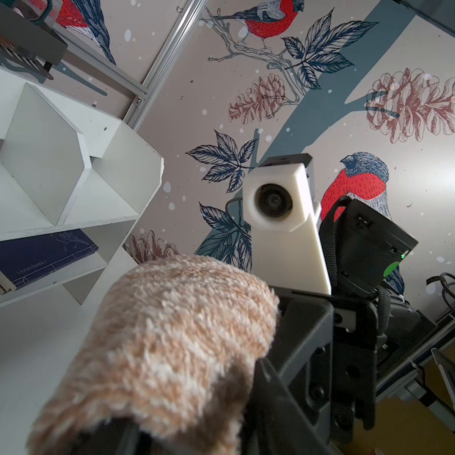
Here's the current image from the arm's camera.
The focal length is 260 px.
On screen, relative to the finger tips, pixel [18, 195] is higher.
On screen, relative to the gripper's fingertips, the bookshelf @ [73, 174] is higher.
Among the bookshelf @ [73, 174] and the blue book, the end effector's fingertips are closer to the bookshelf.
